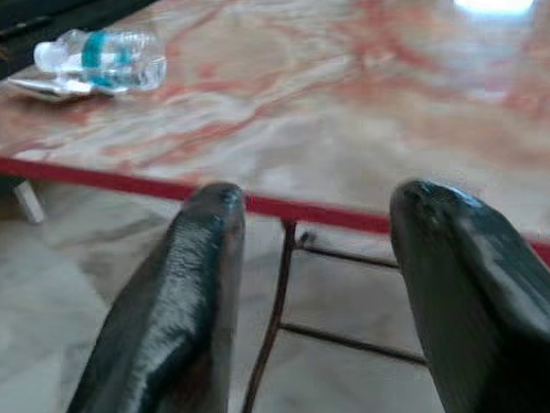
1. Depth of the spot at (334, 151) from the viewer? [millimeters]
323 millimeters
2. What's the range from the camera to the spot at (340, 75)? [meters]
0.43 meters
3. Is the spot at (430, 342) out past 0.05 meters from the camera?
yes
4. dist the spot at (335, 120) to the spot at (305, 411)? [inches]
29 inches
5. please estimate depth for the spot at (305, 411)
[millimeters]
902 millimeters
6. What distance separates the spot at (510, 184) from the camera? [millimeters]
282 millimeters
